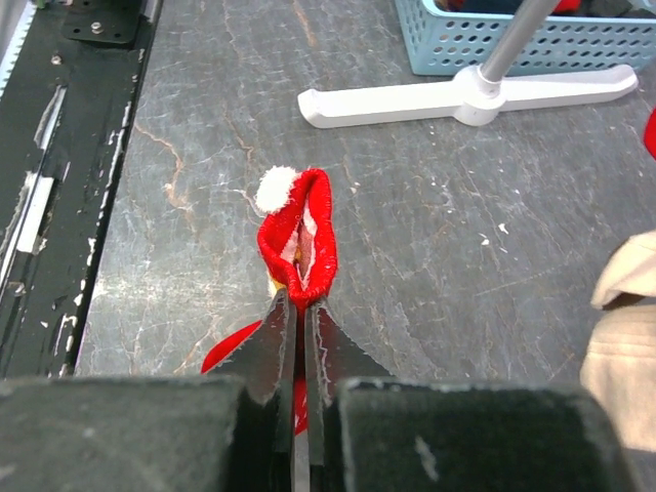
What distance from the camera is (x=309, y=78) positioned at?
459mm

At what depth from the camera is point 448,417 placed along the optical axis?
33mm

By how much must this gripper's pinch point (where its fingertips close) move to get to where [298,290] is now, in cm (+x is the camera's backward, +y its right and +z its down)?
(1.8, 0.0, -0.4)

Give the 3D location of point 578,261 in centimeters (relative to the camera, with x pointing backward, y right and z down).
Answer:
(-41.5, 22.9, 1.5)

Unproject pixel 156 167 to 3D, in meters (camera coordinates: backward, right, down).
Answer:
(-0.391, -0.155, -0.071)

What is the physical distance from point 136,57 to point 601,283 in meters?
0.450

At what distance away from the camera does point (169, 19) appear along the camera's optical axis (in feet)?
1.528

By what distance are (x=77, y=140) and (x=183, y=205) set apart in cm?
11.8

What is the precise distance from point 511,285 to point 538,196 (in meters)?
0.104

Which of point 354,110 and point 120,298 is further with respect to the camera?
point 354,110

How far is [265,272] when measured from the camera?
36.6cm

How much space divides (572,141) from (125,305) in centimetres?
46.4

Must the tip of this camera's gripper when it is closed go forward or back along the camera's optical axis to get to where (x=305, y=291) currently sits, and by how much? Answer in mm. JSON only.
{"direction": "back", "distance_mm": 18}

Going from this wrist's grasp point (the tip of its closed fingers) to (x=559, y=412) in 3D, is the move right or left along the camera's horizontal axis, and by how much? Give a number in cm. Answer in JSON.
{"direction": "right", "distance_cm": 2.6}

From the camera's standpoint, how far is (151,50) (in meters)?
0.449

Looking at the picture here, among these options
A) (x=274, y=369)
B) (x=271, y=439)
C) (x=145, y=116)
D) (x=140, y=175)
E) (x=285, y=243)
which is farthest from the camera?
(x=145, y=116)

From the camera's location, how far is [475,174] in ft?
1.441

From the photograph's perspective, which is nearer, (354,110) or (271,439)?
(271,439)

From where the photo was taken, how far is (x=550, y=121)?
0.483 meters

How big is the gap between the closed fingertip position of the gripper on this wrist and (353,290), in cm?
22.5

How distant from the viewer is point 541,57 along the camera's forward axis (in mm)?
472

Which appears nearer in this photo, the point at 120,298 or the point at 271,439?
the point at 271,439

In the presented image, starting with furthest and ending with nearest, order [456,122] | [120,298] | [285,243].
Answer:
1. [456,122]
2. [120,298]
3. [285,243]

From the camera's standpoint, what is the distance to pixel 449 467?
3.0 centimetres

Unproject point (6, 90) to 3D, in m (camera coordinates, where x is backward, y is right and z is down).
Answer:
(-0.395, -0.299, -0.144)

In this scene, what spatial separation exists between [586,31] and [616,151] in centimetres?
12.7

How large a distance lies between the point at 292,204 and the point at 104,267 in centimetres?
25.9
